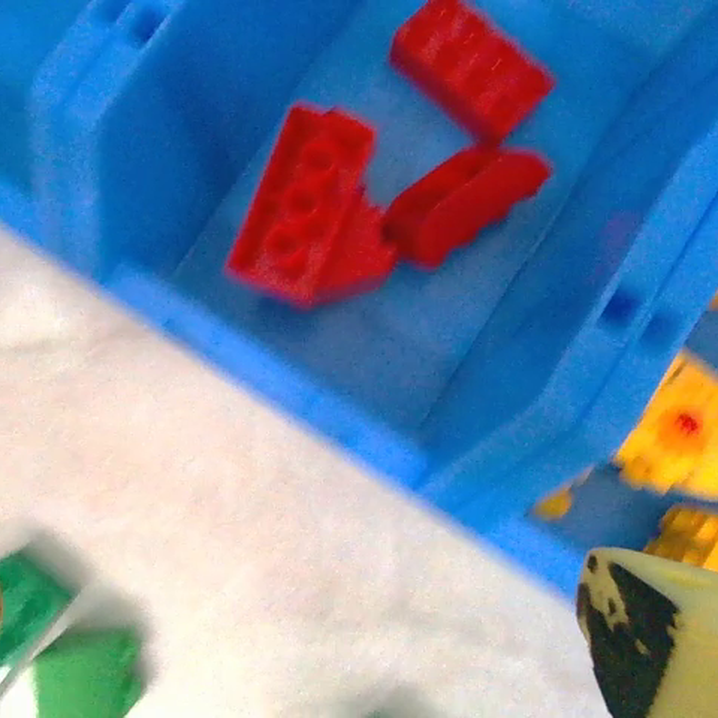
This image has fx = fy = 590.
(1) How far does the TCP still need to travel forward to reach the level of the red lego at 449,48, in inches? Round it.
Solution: The axial distance from the jaws to the red lego at 449,48 is 8 in.
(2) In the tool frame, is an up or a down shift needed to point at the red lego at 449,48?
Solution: In the tool frame, pointing straight at the red lego at 449,48 requires the gripper to move up.
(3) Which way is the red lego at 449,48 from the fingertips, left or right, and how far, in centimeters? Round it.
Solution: The left/right gap between the gripper fingers and the red lego at 449,48 measures 7 cm right.
